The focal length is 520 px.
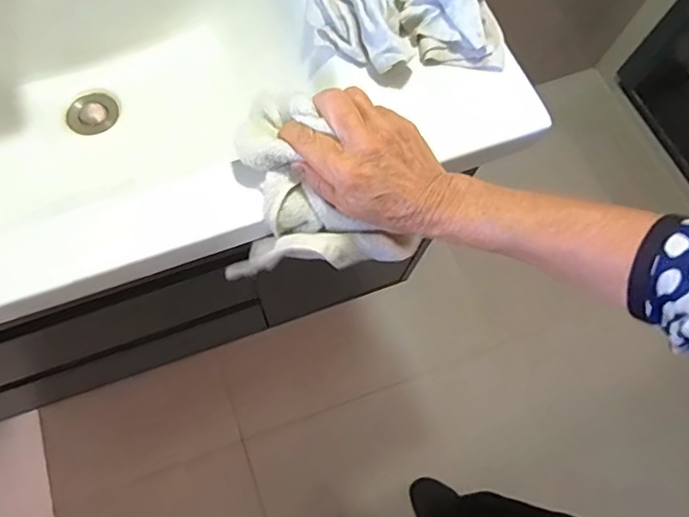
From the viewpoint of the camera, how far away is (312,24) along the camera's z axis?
46.5cm

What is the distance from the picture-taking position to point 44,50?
20.96 inches

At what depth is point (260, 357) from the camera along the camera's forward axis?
3.691ft

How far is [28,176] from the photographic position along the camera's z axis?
540mm

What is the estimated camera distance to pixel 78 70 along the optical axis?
1.844 feet

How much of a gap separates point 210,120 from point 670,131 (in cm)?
120.4

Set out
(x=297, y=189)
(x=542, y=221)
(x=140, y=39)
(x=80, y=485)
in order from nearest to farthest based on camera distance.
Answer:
(x=542, y=221) → (x=297, y=189) → (x=140, y=39) → (x=80, y=485)

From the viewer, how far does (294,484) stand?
1.078 metres

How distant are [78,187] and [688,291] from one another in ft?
1.897

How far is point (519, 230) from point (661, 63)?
1.231 m

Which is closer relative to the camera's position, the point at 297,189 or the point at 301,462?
the point at 297,189

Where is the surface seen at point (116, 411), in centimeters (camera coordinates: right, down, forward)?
(-49.3, 32.6, 109.2)

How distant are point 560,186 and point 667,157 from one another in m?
0.252

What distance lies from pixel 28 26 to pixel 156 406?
2.707ft

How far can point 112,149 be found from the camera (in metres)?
0.601

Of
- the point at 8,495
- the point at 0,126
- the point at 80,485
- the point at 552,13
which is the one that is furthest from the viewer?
the point at 552,13

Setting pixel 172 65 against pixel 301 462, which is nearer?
pixel 172 65

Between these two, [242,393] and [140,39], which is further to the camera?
[242,393]

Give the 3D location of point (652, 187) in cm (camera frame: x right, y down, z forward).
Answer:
(76.1, -18.2, 135.9)

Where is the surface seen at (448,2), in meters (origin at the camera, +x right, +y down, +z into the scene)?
(0.088, -0.222, 0.445)

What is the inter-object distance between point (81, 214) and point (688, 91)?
1.414 meters

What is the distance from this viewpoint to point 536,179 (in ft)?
4.937

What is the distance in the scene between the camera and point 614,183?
1412 mm
